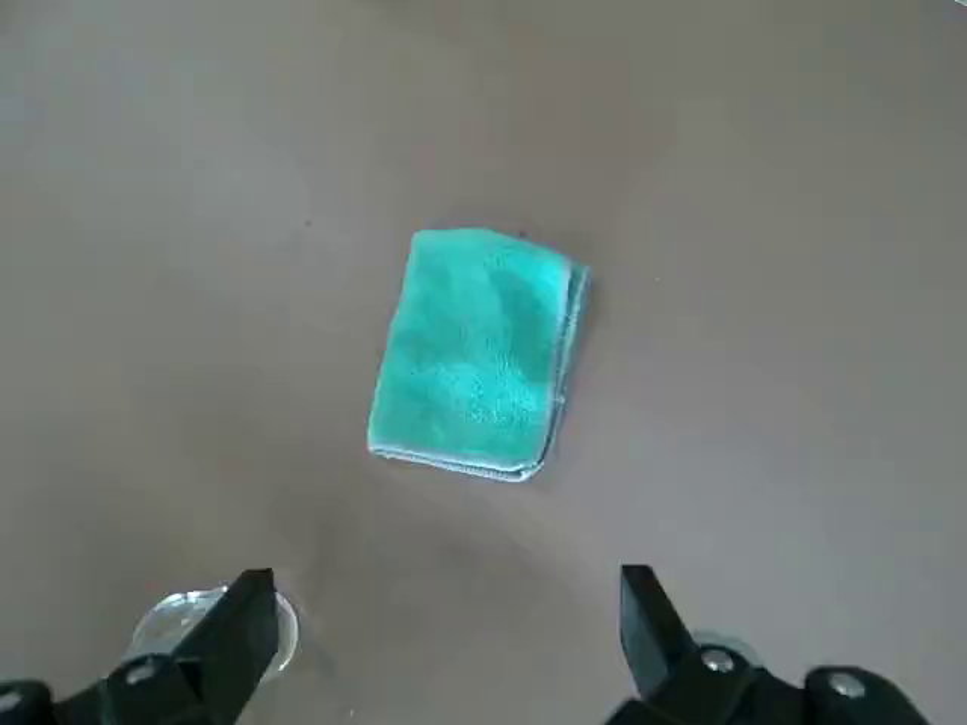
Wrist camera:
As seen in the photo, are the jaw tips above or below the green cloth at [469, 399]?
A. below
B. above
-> A.
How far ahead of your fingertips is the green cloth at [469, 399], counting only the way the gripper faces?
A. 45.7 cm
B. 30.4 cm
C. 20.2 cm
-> C.
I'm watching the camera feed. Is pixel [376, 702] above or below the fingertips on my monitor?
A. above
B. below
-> B.
